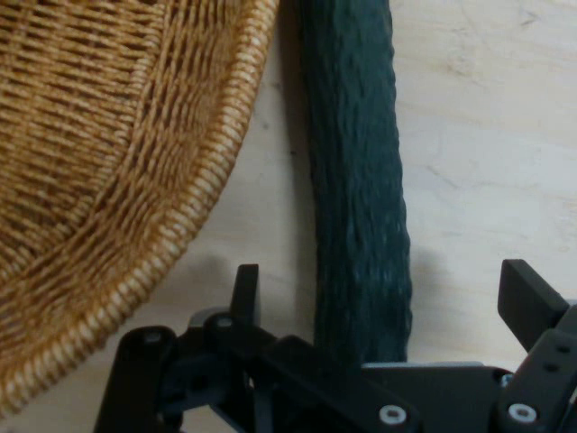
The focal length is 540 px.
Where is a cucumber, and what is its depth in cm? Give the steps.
Position in the image: (357, 162)
Edges: (312, 183), (401, 179)
Apparent span = √((401 - 312)² + (183 - 179)²) = 89 px
True span ≈ 3.4 cm
Depth = focal length × true span / apparent span = 540 × 3.4 / 89 = 20.6 cm
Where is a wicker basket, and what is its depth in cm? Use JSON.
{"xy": [108, 162], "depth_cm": 21.3}
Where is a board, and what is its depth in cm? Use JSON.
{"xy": [487, 136], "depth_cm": 24.9}
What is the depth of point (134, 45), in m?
0.225
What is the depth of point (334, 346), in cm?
19.3
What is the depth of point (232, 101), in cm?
15.4
